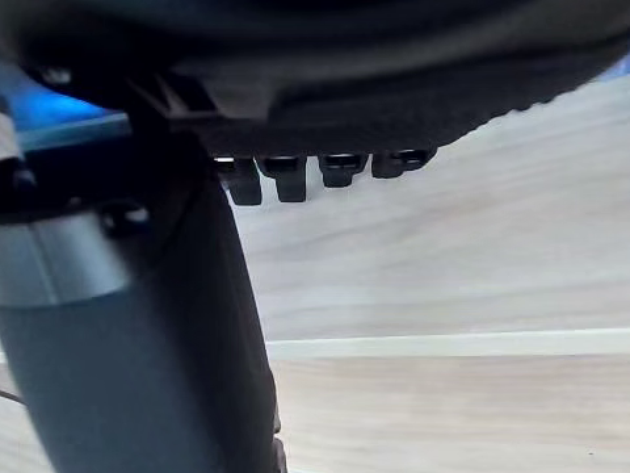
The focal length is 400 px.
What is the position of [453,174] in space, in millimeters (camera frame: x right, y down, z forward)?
(60, -27, 177)

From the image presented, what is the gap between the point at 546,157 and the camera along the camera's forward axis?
162 mm

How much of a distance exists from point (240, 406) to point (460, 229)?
0.120 metres

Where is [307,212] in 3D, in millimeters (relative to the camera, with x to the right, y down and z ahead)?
(-4, -12, 203)

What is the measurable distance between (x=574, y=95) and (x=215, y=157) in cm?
16.6

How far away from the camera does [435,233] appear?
6.44 inches

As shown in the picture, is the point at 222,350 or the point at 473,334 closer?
the point at 222,350

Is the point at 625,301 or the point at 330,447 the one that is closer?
the point at 625,301

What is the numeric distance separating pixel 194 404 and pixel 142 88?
0.150 feet

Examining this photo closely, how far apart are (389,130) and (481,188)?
0.113 meters

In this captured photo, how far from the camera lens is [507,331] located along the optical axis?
13.0cm

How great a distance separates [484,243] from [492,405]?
35.9cm

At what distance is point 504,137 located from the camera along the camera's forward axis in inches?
6.95

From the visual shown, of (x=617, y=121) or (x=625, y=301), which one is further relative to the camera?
(x=617, y=121)

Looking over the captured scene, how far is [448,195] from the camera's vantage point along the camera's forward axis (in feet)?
0.563

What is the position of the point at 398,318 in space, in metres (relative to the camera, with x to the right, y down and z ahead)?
(0.032, 0.031, 0.149)

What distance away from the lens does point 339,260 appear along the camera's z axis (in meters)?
0.176

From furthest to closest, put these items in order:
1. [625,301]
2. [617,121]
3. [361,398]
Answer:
1. [361,398]
2. [617,121]
3. [625,301]

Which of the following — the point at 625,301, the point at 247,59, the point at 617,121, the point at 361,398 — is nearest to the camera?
the point at 247,59

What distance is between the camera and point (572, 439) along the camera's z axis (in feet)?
1.303

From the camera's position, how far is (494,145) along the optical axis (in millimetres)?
176

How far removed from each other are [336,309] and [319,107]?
0.115m

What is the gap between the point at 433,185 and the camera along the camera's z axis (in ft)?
0.582
